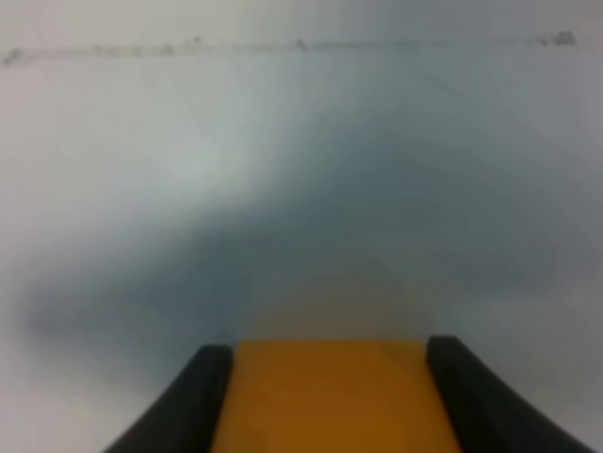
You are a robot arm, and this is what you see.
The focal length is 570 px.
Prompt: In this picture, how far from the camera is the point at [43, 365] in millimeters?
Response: 127

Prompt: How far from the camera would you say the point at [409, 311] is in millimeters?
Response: 121

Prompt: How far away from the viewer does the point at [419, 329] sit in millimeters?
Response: 122

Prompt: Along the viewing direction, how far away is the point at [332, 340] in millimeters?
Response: 124

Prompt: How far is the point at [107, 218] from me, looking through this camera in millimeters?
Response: 117

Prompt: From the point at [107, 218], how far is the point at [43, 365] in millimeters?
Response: 38

